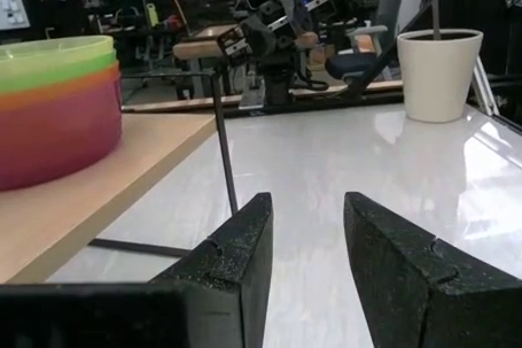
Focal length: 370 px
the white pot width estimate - 0.117 meters
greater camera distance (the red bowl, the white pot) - the white pot
